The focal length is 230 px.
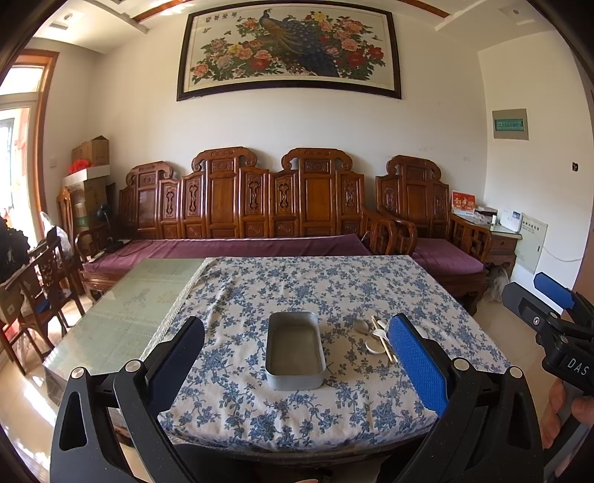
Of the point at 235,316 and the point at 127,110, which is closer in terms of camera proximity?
the point at 235,316

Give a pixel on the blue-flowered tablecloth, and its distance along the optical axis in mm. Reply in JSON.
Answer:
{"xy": [334, 294], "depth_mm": 759}

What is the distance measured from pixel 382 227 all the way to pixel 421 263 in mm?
306

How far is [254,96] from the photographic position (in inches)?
56.21

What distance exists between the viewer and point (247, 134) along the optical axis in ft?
5.05

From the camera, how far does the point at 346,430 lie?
1.041 feet

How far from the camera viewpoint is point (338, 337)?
0.56m

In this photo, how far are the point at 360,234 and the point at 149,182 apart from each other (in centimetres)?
178.2

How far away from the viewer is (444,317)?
600 millimetres

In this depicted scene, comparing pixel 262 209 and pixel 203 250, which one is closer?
pixel 203 250

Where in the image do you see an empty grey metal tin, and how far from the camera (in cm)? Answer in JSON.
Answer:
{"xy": [295, 350], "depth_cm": 52.1}

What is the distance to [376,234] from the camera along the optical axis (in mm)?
1332

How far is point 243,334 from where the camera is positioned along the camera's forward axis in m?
0.57

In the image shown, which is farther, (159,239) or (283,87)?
(159,239)

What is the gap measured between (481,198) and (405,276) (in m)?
1.73

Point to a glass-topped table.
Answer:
(130, 308)

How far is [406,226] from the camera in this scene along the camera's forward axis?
1.16 m

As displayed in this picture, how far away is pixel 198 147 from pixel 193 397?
1736 mm

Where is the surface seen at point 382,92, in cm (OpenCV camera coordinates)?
(68.6, -127.4, 139.0)

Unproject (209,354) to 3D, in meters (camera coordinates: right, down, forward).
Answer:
(-0.214, 0.250, 0.495)
